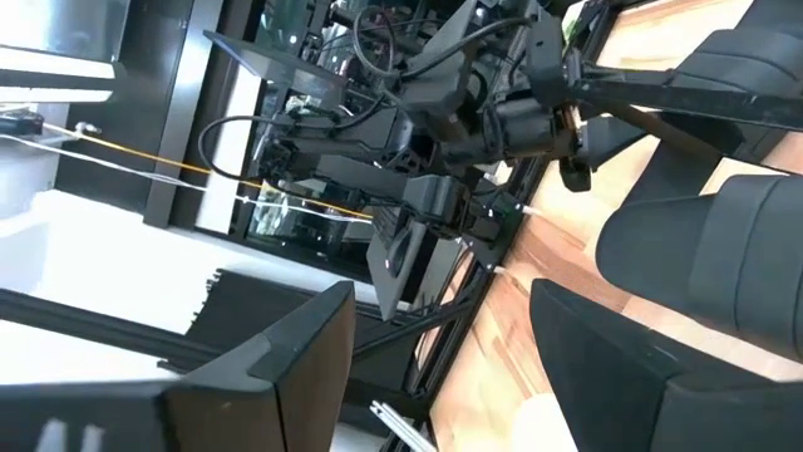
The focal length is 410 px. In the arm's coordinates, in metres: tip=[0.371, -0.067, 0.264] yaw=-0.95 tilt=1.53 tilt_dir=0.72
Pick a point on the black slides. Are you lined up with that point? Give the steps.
Black slides: pixel (722, 239)
Spot straight below the gripper: right of the picture
Gap right in the picture ≈ 0.028 m (measured parallel to the ground, though from here the point appears left of the landing spot)
Gap up in the picture ≈ 0.101 m
Picture right, in the arm's axes = (cos(yaw), sin(yaw)) = (cos(-0.95), sin(-0.95)) = (0.582, -0.813)
Picture up, in the arm's axes = (-sin(yaw), cos(yaw)) = (0.813, 0.582)
Move = gap right × picture right + gap up × picture up = 0.028 × (0.582, -0.813) + 0.101 × (0.813, 0.582) = (0.098, 0.036) m
Target = tip + move = (0.371, -0.067) + (0.098, 0.036) = (0.469, -0.031) m
Length of the move = √(0.098² + 0.036²) = 0.104 m
Lined up (within 0.02 m)? 0.104 ≥ 0.02, so no
